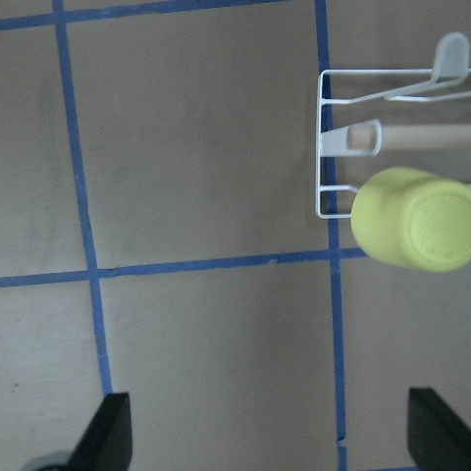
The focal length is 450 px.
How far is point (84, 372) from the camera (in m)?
0.47
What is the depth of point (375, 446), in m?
0.47
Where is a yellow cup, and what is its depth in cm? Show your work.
Position in the image: (419, 220)
Endpoints: (407, 267), (431, 173)
Span in pixels = sqrt((431 - 407)**2 + (267 - 173)**2) = 97 px
Physical span ~ 6.1 cm
Depth = focal length * physical span / span in pixels = 450 * 6.1 / 97 = 28.3 cm
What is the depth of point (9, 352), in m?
0.46
